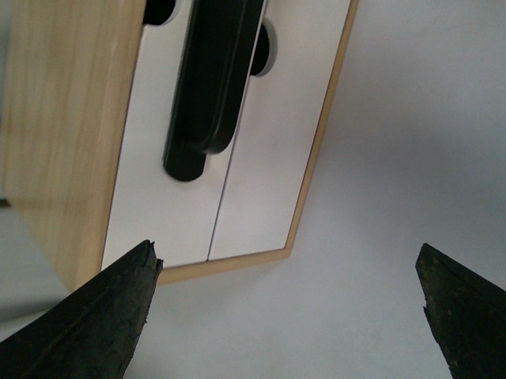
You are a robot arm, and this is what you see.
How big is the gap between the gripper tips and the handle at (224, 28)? approximately 11.9 cm
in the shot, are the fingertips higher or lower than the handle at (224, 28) lower
